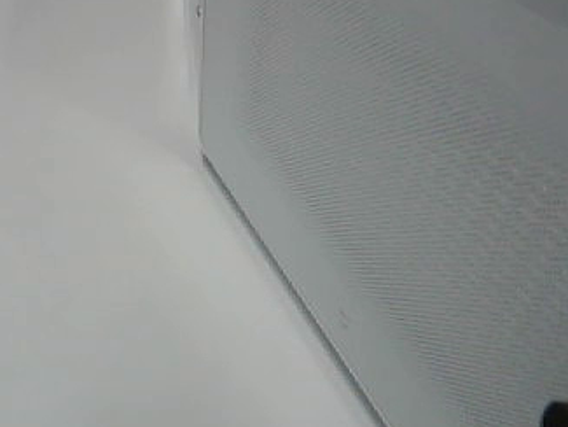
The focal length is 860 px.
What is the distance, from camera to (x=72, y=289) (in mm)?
472

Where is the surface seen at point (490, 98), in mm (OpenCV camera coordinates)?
(65, -36, 285)

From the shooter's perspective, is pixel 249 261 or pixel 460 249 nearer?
pixel 460 249

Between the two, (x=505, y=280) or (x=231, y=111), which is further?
(x=231, y=111)

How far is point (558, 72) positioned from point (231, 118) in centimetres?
26.3

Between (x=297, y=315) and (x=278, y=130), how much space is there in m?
0.104

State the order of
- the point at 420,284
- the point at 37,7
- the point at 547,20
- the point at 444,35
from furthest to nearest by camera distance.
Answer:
the point at 37,7 > the point at 420,284 > the point at 444,35 > the point at 547,20

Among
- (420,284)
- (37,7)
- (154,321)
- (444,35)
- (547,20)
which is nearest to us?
(547,20)

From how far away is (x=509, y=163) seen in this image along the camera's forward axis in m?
0.287

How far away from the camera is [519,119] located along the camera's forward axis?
276mm

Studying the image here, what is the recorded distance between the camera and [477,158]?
0.300 metres

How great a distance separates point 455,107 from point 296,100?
4.74 inches

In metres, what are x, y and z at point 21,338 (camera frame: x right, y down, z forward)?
(-0.139, 0.066, 0.446)

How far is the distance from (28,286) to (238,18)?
0.610ft

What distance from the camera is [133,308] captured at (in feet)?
1.528

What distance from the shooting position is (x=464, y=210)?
1.034 ft

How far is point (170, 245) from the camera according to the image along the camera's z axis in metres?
0.501

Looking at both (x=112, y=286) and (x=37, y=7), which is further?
(x=37, y=7)

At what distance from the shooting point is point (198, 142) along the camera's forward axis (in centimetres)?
56.9

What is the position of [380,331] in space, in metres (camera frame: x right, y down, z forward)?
(0.044, 0.055, 0.403)

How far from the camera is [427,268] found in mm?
347

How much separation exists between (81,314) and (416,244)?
20.1 cm

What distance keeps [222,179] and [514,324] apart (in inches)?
10.42
